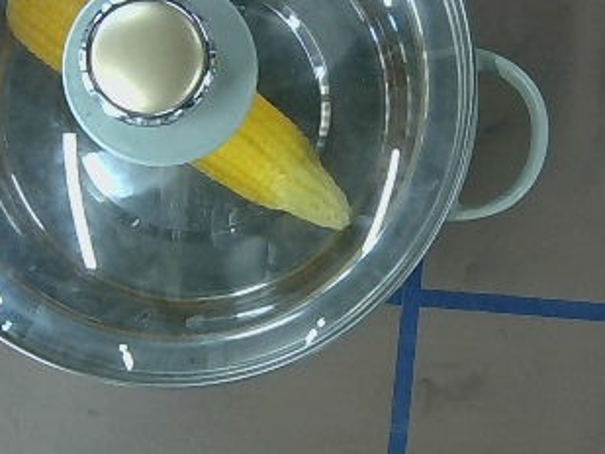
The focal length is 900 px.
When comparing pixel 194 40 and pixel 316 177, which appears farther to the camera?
pixel 316 177

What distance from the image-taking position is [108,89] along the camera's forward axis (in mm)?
299

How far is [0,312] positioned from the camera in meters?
0.375

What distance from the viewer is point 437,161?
14.68 inches

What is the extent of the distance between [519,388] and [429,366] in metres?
0.052

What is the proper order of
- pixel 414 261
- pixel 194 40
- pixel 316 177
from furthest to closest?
pixel 316 177 > pixel 414 261 > pixel 194 40

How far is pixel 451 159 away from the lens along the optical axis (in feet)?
1.210

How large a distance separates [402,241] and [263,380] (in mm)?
163

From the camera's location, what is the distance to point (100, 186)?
0.442 meters

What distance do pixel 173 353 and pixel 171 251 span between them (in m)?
0.085

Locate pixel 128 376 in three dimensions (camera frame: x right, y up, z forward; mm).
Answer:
(-69, -59, 363)

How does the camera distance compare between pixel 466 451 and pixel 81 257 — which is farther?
pixel 466 451

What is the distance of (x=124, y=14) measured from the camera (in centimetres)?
29.8

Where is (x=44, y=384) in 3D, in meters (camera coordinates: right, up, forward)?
(-0.140, -0.086, 0.499)

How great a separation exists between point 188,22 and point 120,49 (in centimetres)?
2.4

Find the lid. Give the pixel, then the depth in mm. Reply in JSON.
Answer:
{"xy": [277, 165], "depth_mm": 408}

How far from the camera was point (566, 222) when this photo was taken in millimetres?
496

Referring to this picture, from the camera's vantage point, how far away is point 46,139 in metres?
0.431
